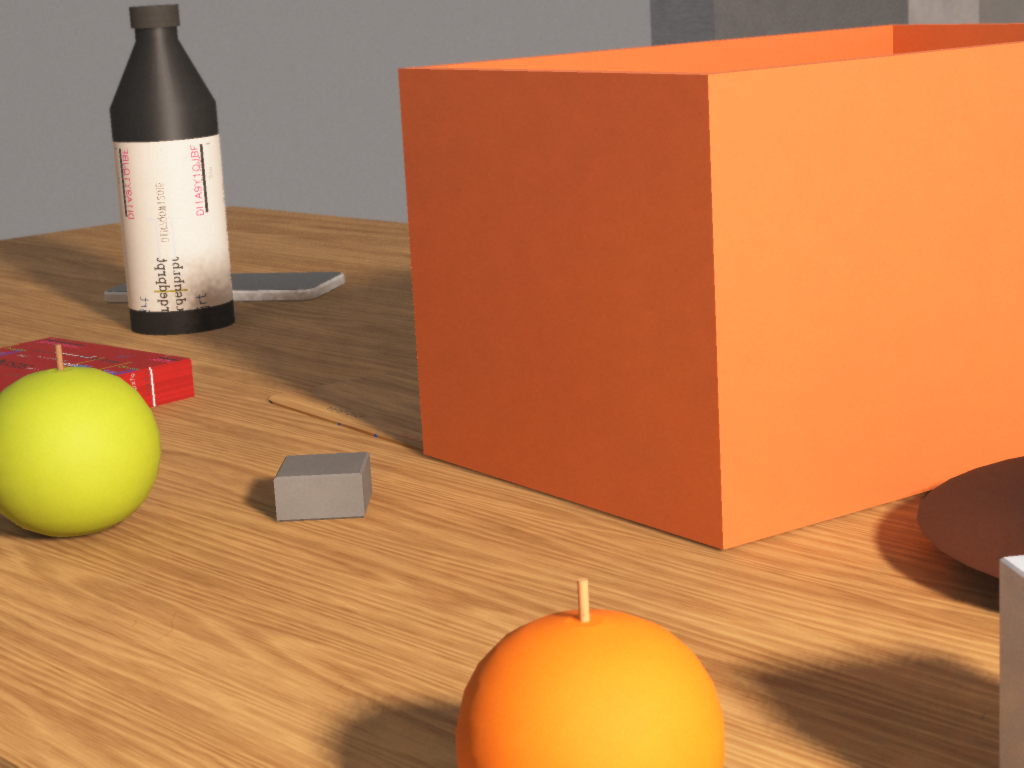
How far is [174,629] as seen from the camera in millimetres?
642

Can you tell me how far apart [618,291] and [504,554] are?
0.107m

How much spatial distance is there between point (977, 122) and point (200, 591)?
34.3 cm

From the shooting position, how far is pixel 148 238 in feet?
3.841

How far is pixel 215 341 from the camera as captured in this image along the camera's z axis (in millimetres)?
1153

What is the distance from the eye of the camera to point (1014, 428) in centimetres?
77.4

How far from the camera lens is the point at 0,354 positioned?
1.038 m

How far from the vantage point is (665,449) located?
0.708 m

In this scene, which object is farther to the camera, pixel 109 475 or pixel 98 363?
pixel 98 363

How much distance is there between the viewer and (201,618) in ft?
2.138

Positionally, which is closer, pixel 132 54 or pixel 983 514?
pixel 983 514

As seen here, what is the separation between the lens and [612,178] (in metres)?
0.706

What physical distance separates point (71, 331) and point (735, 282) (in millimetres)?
648

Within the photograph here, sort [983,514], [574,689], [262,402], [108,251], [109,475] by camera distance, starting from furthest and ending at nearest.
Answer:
[108,251] > [262,402] > [109,475] > [983,514] > [574,689]

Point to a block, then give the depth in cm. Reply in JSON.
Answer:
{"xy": [323, 486], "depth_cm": 75.8}

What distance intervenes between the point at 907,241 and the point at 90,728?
35.4 centimetres

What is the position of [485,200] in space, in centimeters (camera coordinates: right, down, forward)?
(-1.1, -7.5, 77.7)

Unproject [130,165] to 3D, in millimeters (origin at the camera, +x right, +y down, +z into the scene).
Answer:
(-233, -133, 1165)
